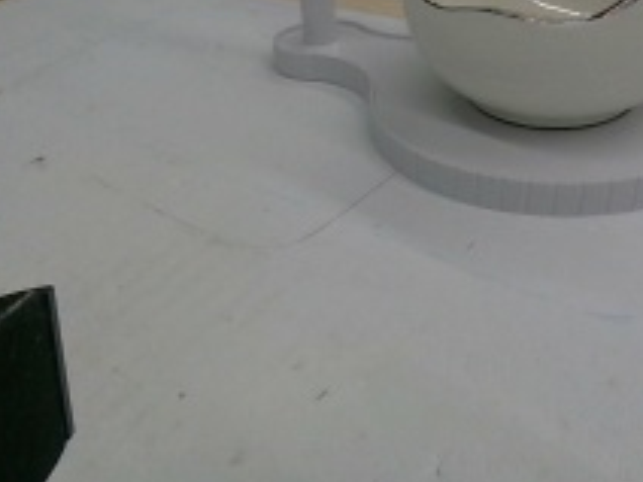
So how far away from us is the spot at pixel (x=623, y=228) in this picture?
24.9 cm
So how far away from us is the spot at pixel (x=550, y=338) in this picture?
20.8 cm
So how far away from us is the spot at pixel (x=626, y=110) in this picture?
29.1 cm
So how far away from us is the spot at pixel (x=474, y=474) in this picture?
17.1 cm
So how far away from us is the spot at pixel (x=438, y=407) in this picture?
19.0 cm
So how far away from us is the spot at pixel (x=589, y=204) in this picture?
25.5 cm
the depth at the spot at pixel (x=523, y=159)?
26.9 cm
